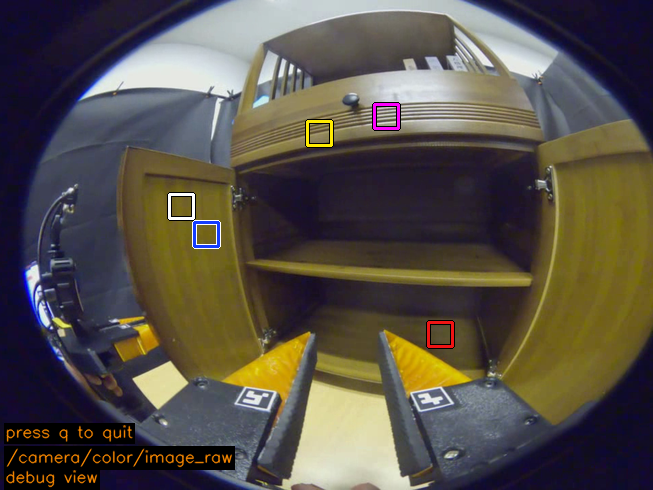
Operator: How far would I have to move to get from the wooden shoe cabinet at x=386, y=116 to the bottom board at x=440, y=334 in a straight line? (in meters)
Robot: About 0.601 metres
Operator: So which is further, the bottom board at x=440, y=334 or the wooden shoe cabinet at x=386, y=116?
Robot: The bottom board
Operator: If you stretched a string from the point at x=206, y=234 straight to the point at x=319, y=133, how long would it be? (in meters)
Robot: About 0.276 metres
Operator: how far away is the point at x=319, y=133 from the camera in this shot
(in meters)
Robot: About 0.307 metres
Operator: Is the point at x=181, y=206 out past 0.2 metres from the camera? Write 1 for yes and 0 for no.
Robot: 1
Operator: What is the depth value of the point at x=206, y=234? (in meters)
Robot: About 0.356 metres
